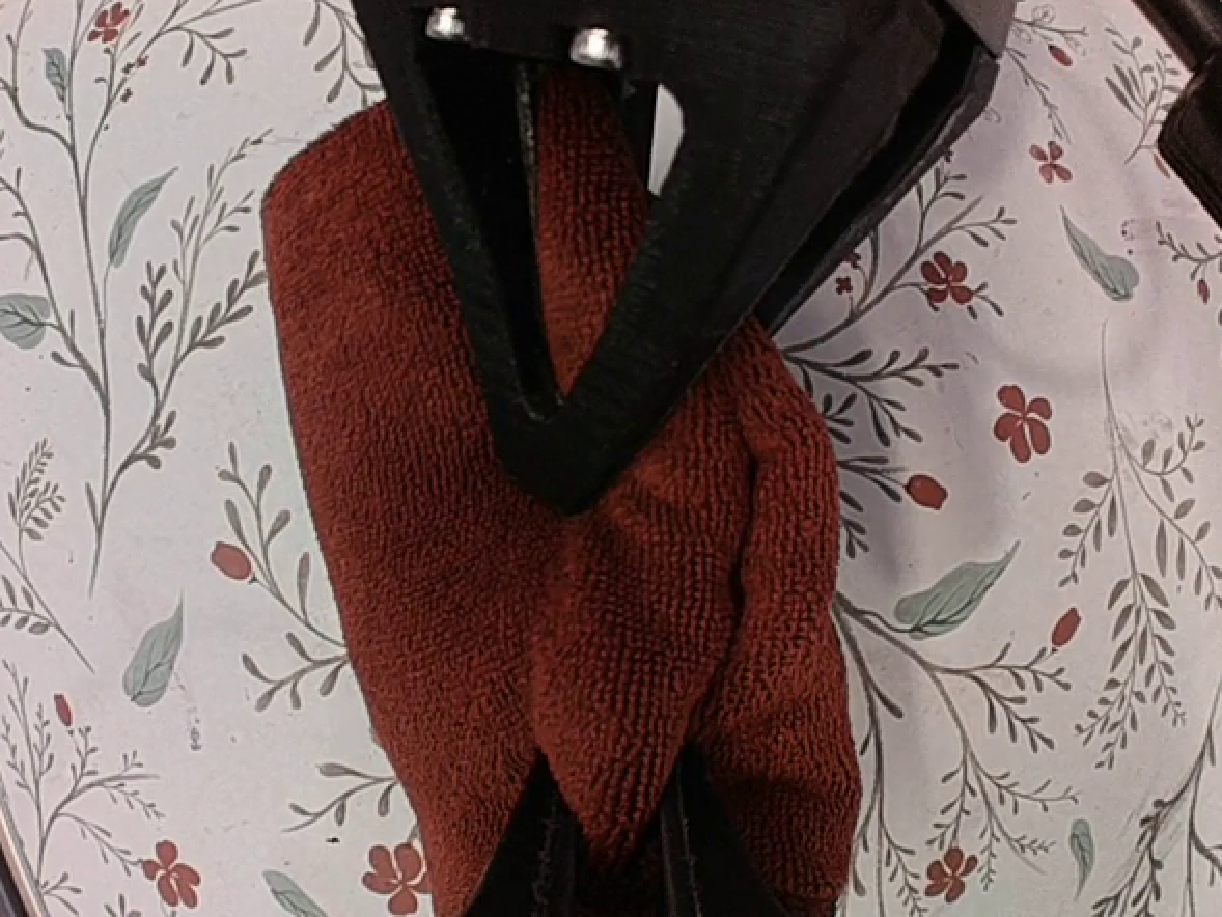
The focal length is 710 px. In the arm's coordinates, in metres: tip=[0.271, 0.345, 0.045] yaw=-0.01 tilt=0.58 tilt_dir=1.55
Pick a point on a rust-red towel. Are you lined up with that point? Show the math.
Rust-red towel: pixel (646, 625)
Spot straight below the gripper: (620, 775)
Gap right in the picture ≈ 0.004 m
Gap up in the picture ≈ 0.025 m
Picture right, in the arm's axes = (cos(yaw), sin(yaw)) = (cos(-0.01), sin(-0.01)) = (1.000, -0.010)
Picture up, in the arm's axes = (-sin(yaw), cos(yaw)) = (0.010, 1.000)
Move = gap right × picture right + gap up × picture up = 0.004 × (1.000, -0.010) + 0.025 × (0.010, 1.000) = (0.004, 0.025) m
New position = tip + move = (0.271, 0.345) + (0.004, 0.025) = (0.275, 0.370) m
Length of the move = √(0.004² + 0.025²) = 0.025 m
Lined up (within 0.02 m)? 0.025 ≥ 0.02, so no
